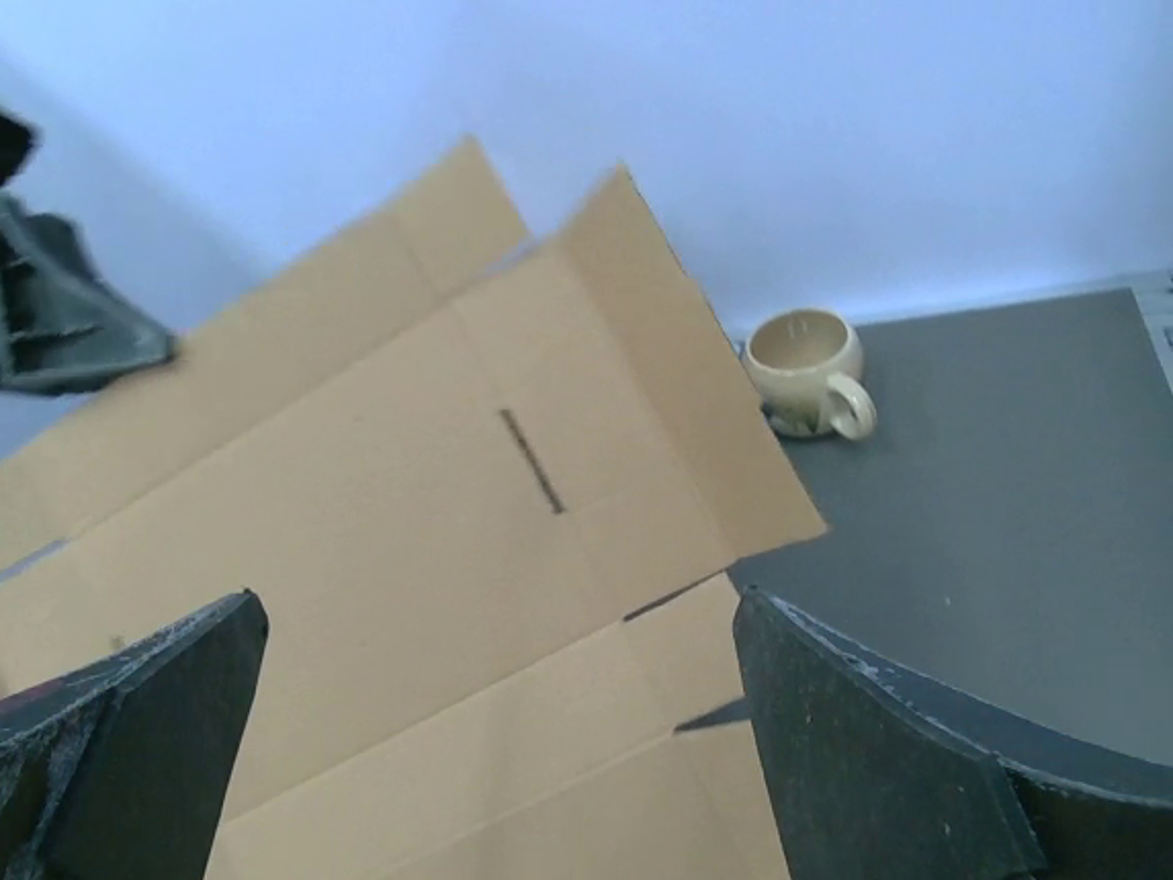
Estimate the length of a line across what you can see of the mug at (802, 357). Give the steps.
True span ≈ 10.8 cm
Edges: (793, 312), (819, 434)
Span in pixels = sqrt((819 - 793)^2 + (434 - 312)^2) = 125 px
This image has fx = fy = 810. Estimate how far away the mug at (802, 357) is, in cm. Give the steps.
Depth = focal length * true span / span in pixels = 810 * 10.8 / 125 = 70.0 cm
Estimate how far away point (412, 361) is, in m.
0.387
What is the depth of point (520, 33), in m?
0.673
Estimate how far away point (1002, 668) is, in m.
0.526
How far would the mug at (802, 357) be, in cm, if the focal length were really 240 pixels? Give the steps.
Depth = focal length * true span / span in pixels = 240 * 10.8 / 125 = 20.7 cm
